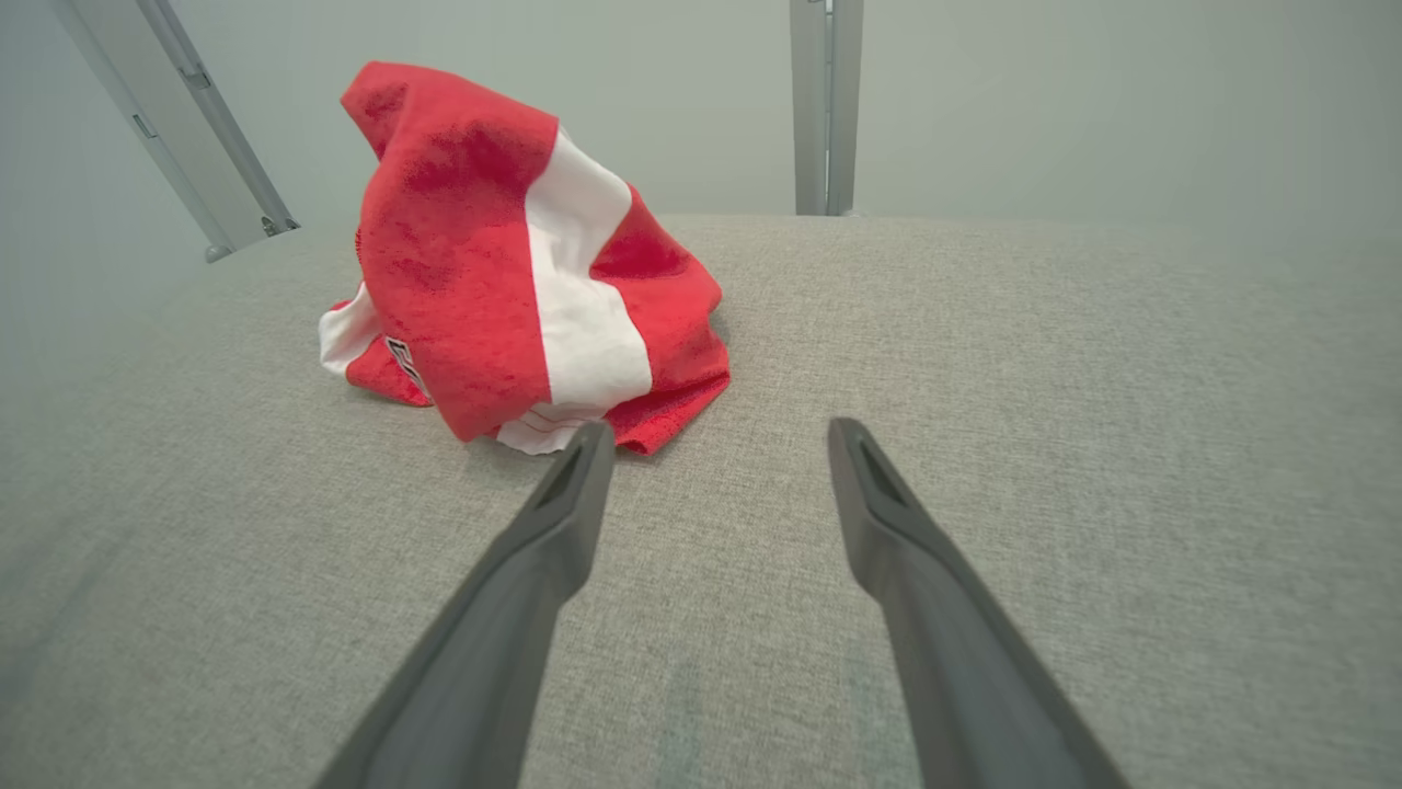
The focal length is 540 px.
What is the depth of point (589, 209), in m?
0.200
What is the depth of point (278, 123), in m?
0.870
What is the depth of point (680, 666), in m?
0.152
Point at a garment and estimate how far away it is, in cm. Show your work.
Location: (523, 319)
Endpoints: (356, 247), (716, 284)
Apparent span = sqrt((716 - 356)^2 + (284 - 247)^2) = 362 px
Real span: about 13.7 cm
Distance from the camera = focal length * real span / apparent span = 540 * 13.7 / 362 = 20.4 cm
